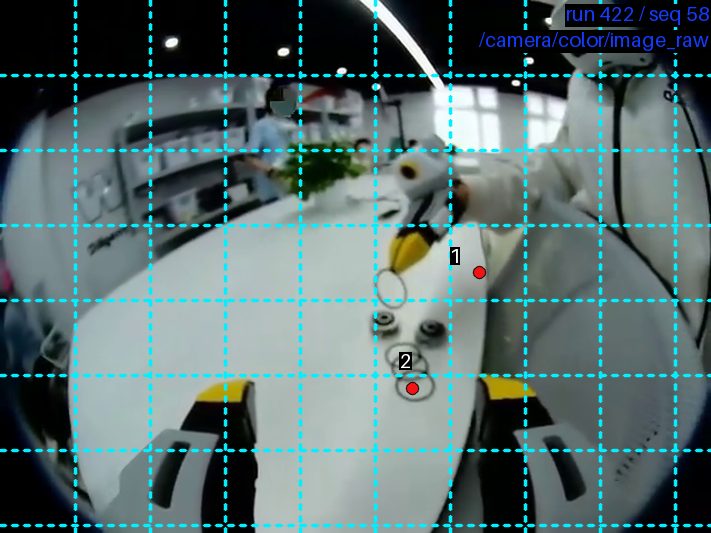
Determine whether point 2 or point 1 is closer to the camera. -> point 2
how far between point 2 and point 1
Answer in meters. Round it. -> 0.29
